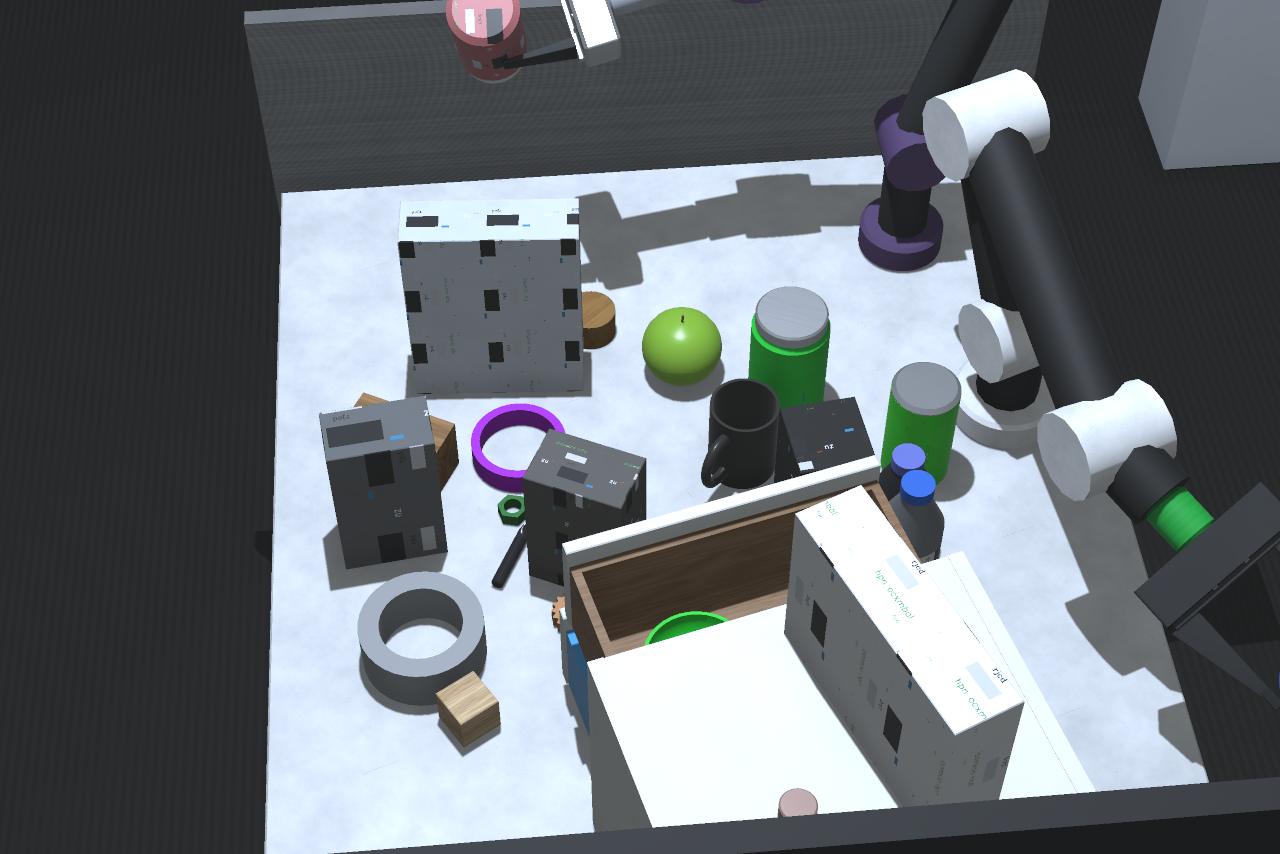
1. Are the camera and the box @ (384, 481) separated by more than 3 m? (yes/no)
no
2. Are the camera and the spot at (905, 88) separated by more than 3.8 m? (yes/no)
no
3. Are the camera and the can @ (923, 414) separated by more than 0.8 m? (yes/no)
yes
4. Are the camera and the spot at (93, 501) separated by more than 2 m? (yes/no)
yes
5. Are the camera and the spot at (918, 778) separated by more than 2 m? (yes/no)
no
